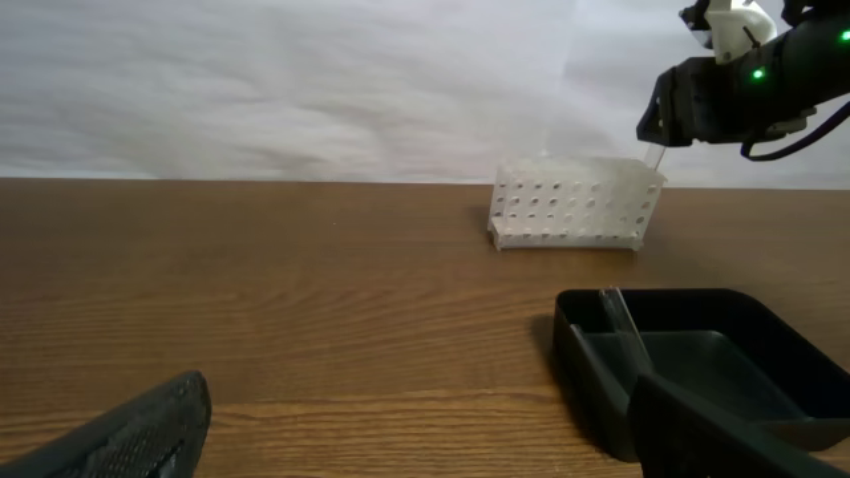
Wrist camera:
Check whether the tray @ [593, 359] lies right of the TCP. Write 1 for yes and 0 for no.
1

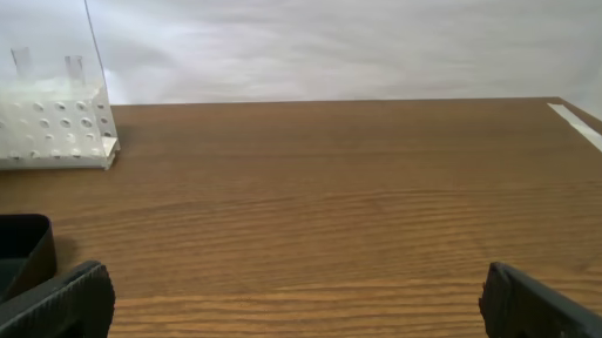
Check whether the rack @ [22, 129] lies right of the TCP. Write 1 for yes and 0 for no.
0

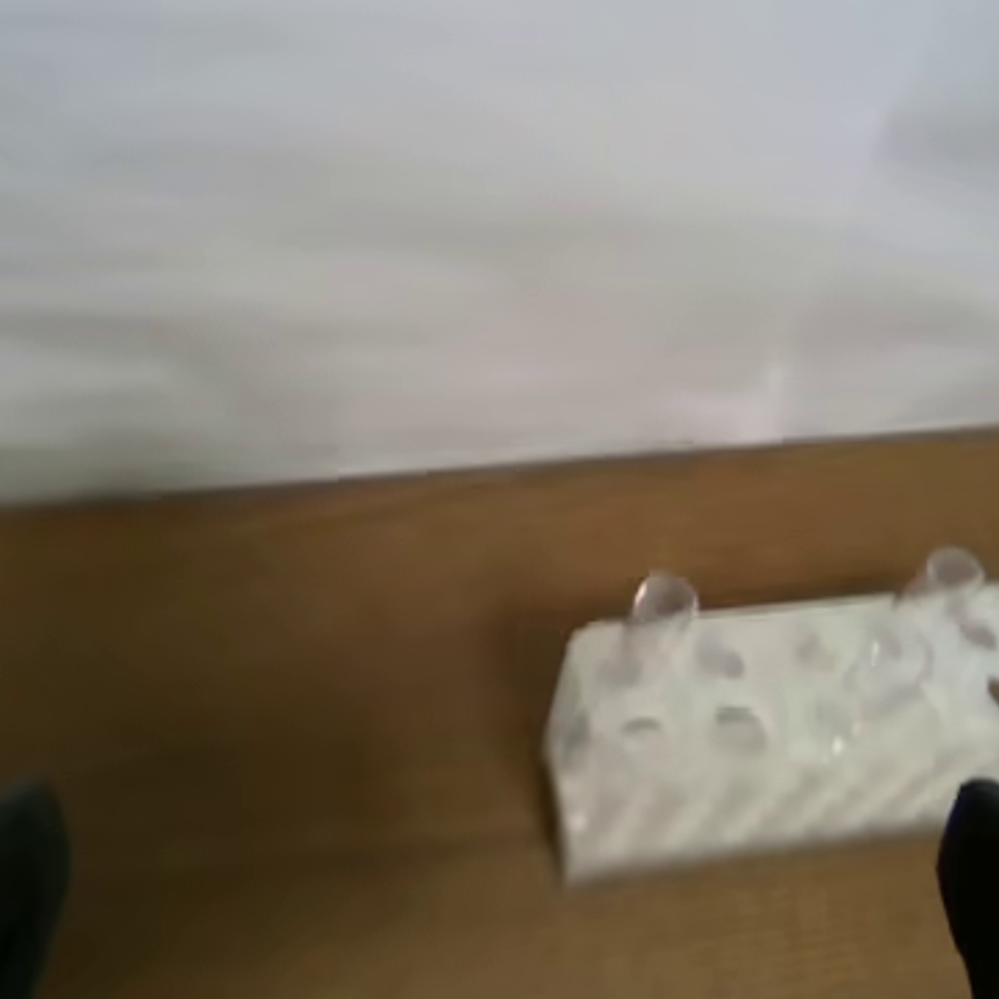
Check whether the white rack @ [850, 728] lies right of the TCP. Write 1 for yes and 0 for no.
1

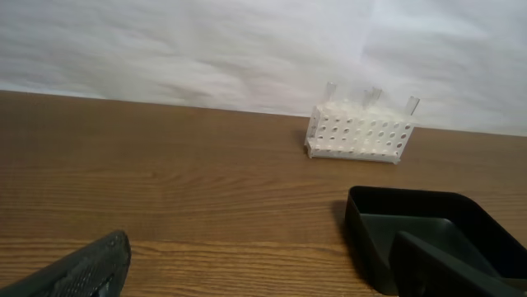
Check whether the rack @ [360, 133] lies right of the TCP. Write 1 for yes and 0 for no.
1

